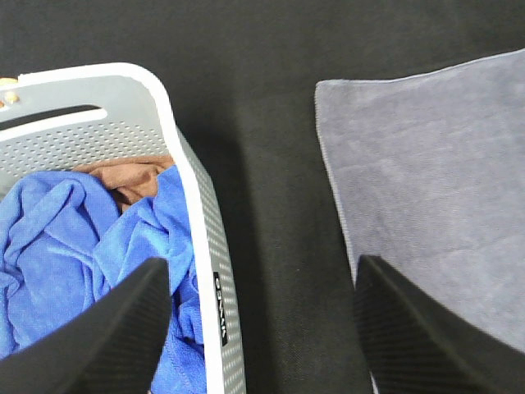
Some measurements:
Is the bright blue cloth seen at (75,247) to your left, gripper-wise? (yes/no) yes
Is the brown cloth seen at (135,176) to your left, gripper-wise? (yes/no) yes
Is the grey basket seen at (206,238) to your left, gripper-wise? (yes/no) yes
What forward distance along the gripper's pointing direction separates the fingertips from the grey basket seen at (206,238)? Close to 167 mm.
